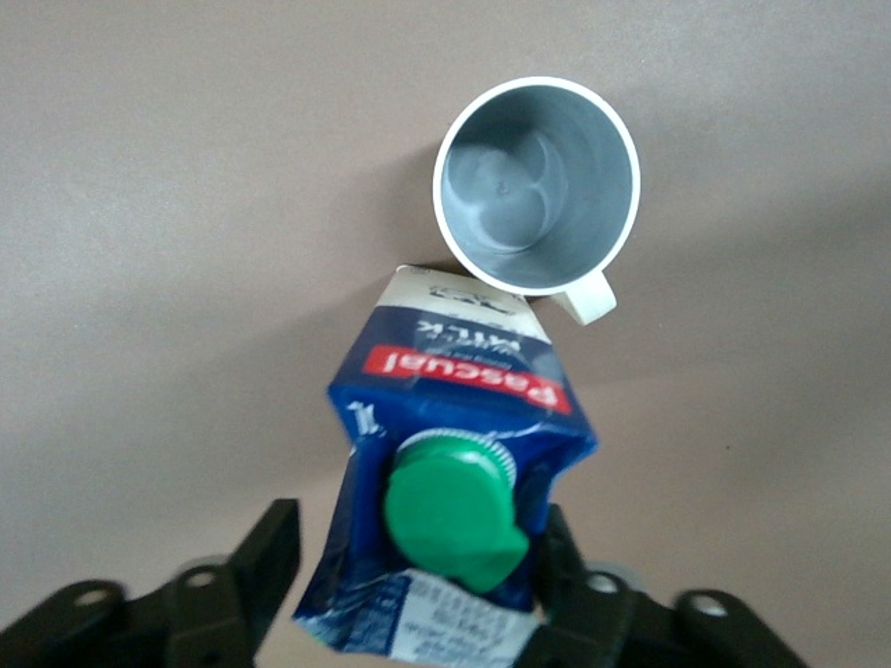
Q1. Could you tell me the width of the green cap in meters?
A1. 0.036 metres.

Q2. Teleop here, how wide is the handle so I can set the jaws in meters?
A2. 0.022 metres.

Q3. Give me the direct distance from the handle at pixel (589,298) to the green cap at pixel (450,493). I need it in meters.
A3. 0.137 metres.

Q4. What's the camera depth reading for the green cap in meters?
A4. 0.124 metres.

